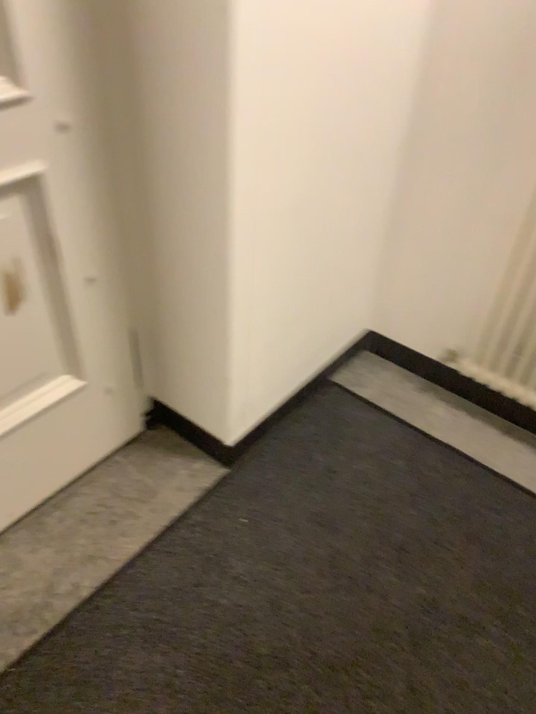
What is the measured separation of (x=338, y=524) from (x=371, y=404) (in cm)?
50

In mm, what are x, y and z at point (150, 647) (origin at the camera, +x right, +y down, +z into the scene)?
(-261, 670, 1322)

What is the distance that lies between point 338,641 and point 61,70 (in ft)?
4.39

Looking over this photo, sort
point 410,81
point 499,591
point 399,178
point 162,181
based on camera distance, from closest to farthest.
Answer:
point 162,181 → point 499,591 → point 410,81 → point 399,178

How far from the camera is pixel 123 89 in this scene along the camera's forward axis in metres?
1.24

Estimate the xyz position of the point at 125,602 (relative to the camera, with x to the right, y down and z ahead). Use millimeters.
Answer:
(-336, 603, 1400)

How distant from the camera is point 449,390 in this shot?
201 centimetres

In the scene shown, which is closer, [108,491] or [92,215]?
[92,215]

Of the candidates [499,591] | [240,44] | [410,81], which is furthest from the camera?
[410,81]

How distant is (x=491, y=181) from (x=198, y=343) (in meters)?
0.91

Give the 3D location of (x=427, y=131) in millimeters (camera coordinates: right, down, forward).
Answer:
(451, -615, 1656)

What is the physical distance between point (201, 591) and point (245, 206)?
3.01 feet

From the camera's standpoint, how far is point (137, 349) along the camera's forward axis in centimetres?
167

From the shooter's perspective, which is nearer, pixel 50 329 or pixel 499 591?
pixel 50 329

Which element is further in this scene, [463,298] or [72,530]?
[463,298]

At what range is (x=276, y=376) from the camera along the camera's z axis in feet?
5.78

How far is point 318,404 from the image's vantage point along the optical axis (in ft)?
6.41

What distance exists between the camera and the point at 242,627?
136cm

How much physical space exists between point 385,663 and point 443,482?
0.57m

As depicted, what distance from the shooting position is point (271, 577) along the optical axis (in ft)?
4.81

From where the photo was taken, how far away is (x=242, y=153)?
3.92 feet

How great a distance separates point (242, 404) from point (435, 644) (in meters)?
0.76

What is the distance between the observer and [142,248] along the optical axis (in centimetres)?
148
